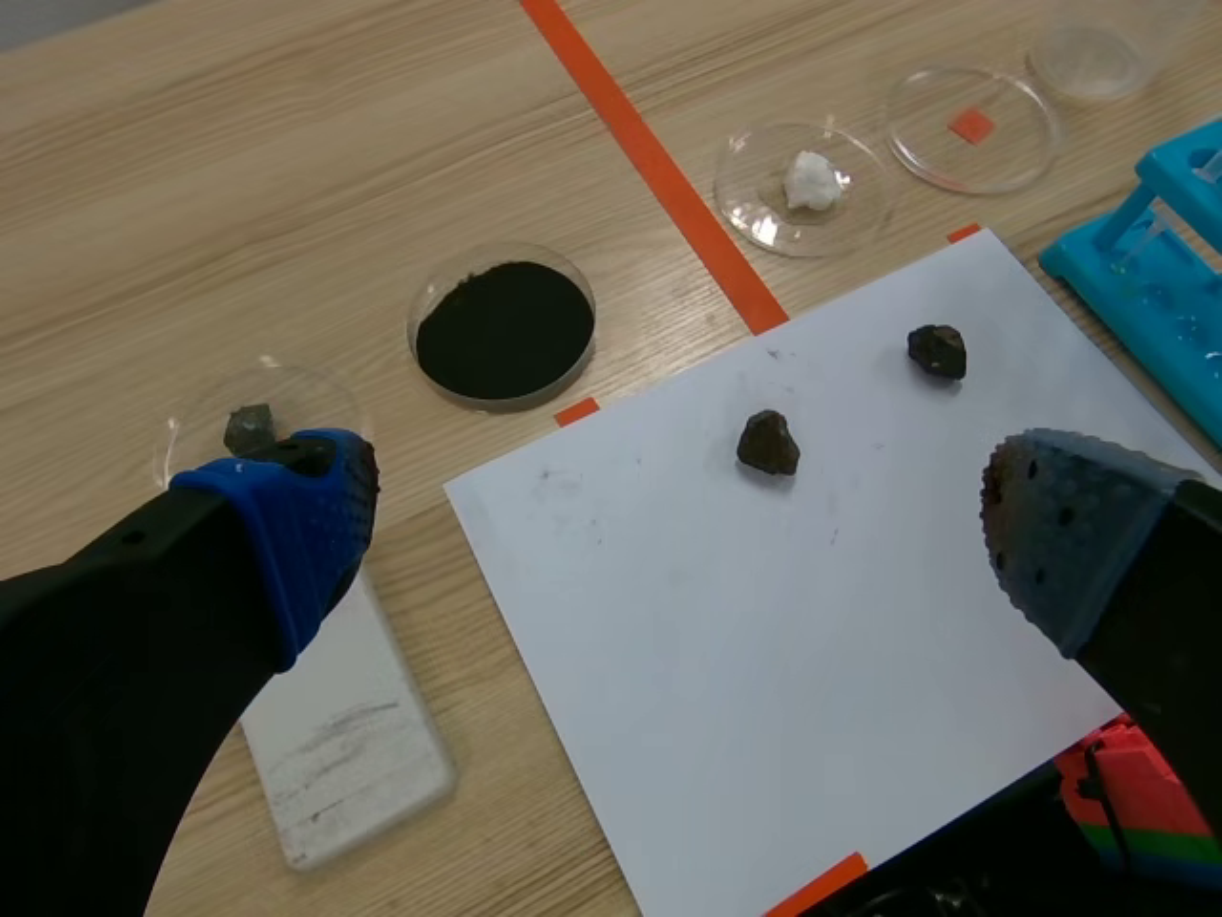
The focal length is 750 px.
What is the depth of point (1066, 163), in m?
0.397
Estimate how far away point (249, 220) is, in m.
0.391
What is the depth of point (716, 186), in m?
0.394
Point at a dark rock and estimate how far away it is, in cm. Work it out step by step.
Position in the image: (770, 449)
Edges: (762, 471), (781, 415)
Size in the image = sqrt((781 - 762)**2 + (471 - 415)**2) = 59 px
True size ~ 2.5 cm
Distance = focal length * true size / size in the image = 750 * 2.5 / 59 = 31.8 cm
